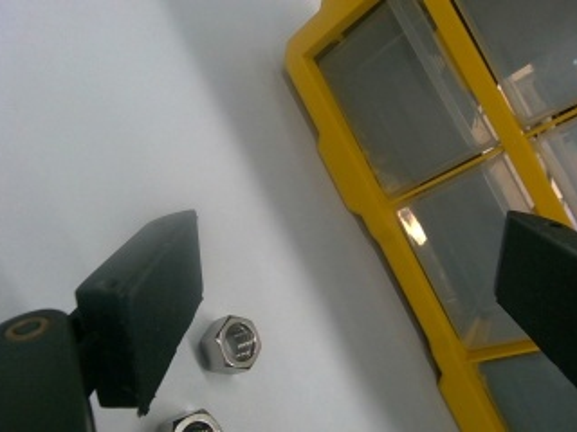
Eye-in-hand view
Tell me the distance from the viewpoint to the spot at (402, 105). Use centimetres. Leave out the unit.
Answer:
25.4
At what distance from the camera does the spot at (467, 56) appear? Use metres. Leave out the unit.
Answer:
0.219
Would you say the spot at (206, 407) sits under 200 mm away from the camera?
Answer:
yep
